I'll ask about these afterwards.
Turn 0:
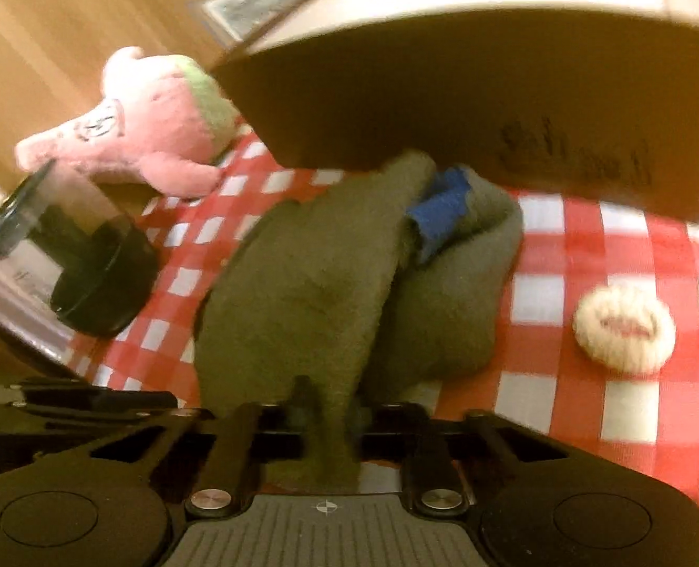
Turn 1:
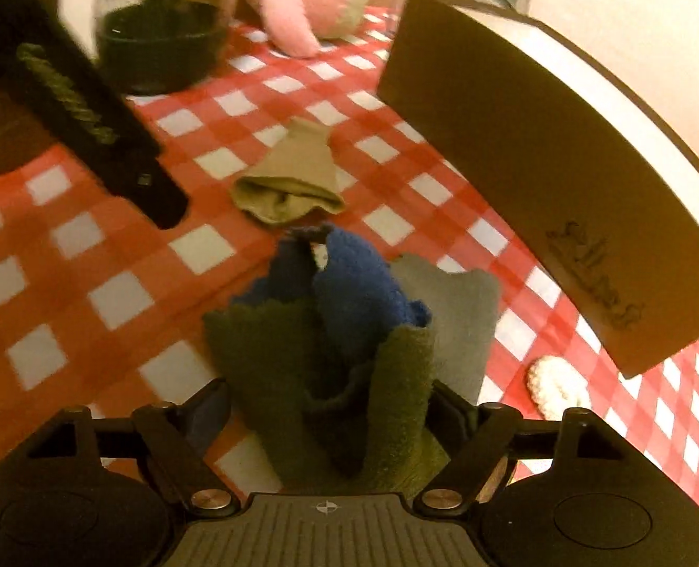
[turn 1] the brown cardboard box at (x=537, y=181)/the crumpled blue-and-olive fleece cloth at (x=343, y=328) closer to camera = The crumpled blue-and-olive fleece cloth
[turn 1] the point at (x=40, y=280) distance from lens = 16 cm
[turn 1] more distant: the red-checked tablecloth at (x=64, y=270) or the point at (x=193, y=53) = The point at (x=193, y=53)
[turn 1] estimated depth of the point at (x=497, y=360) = 22 cm
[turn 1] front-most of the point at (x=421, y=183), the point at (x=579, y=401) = The point at (x=579, y=401)
